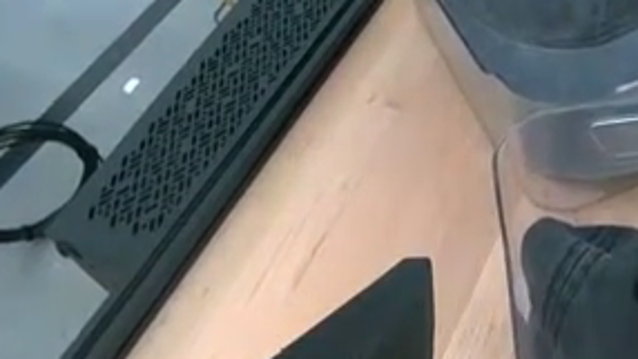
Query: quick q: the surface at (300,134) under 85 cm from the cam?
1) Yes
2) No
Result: 1
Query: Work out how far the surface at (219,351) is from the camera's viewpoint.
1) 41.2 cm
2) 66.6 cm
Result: 1
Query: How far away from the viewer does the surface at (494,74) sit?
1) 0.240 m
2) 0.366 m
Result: 2
